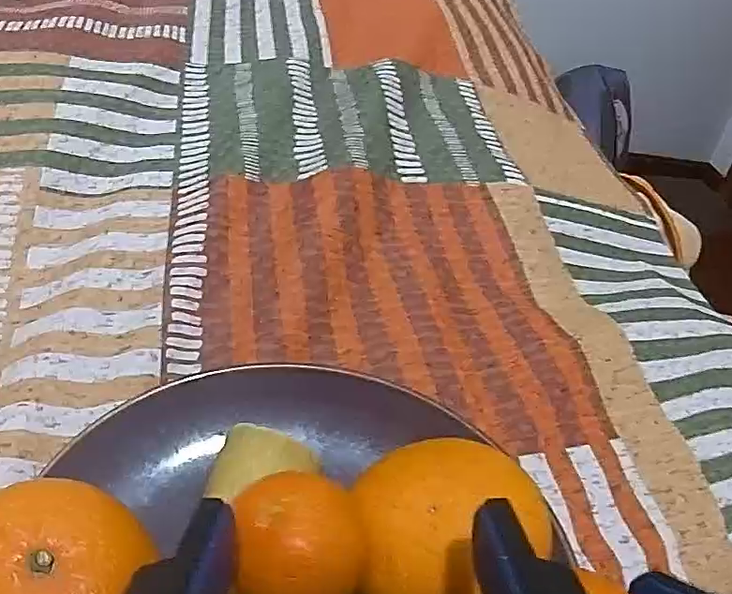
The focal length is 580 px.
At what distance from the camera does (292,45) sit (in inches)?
15.37

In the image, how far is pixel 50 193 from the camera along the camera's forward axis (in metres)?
0.27

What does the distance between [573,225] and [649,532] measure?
0.21 m

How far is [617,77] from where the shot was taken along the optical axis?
3.959 feet

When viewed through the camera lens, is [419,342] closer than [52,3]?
Yes

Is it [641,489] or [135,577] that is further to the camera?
[641,489]

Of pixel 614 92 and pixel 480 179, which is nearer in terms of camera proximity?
pixel 480 179

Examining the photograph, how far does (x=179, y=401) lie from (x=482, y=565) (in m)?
0.13

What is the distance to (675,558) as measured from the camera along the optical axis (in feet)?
0.60

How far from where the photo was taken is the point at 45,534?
0.386ft

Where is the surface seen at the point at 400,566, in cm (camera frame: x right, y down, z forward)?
(0.9, 6.8, 13.5)

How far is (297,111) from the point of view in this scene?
0.35 m

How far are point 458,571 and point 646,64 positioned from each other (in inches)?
69.05

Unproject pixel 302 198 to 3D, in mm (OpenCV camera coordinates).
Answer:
(-33, -52, 299)

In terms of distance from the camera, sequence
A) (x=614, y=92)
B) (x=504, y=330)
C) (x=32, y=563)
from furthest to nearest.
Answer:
(x=614, y=92), (x=504, y=330), (x=32, y=563)

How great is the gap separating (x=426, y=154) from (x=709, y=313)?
0.20 m

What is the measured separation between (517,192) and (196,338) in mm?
218

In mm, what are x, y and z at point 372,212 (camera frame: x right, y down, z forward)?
(4, -45, 306)

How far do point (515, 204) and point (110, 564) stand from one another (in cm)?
29.4

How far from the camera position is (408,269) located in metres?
0.29

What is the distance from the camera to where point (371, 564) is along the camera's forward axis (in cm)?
13.8

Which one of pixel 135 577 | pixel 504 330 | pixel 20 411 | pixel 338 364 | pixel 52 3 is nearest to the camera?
pixel 135 577

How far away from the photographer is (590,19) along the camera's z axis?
1.32m
